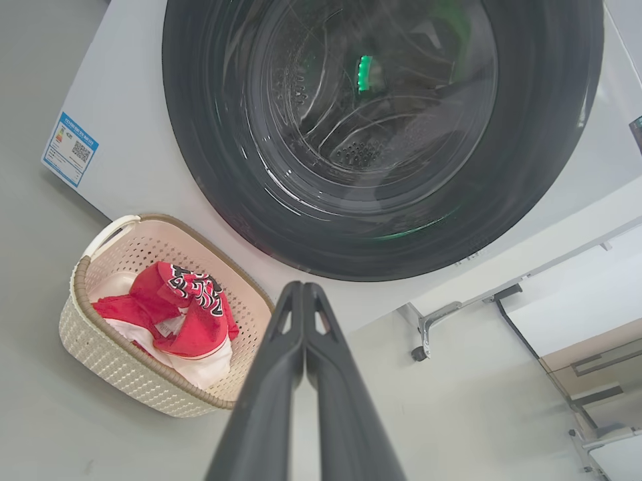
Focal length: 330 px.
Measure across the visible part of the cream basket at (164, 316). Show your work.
Actual size ≈ 23.0 cm
Opposite edges: (124, 392), (206, 240)
Size in the image = √((206 - 124)² + (392 - 240)²) = 173 px
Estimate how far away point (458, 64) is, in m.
0.358
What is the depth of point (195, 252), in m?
0.522
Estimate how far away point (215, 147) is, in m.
0.418
